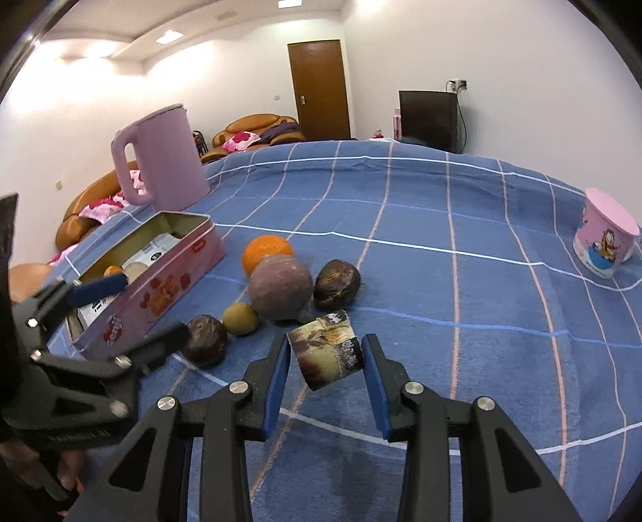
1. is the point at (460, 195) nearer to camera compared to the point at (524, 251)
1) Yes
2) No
2) No
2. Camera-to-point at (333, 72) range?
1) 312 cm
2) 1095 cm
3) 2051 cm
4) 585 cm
1) 312 cm
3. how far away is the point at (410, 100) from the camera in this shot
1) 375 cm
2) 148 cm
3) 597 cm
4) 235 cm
2) 148 cm
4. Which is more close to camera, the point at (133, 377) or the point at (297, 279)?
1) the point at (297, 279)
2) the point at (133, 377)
2) the point at (133, 377)
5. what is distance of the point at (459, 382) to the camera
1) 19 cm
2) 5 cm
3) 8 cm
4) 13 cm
4) 13 cm
